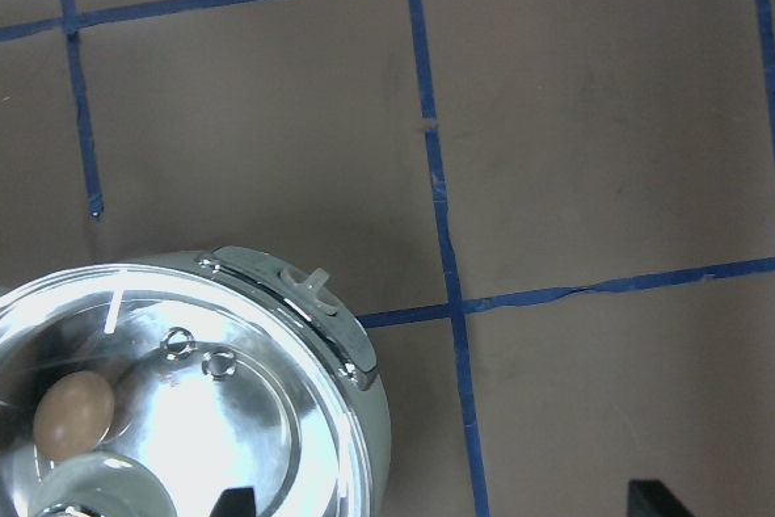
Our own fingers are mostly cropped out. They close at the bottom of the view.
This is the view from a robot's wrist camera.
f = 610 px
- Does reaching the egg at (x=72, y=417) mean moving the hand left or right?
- Left.
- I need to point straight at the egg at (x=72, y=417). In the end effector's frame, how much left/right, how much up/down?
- Left: 20.2 centimetres, down: 4.8 centimetres.
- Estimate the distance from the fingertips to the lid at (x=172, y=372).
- 28.0 centimetres.
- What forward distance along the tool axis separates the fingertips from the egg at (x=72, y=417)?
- 19.7 centimetres.
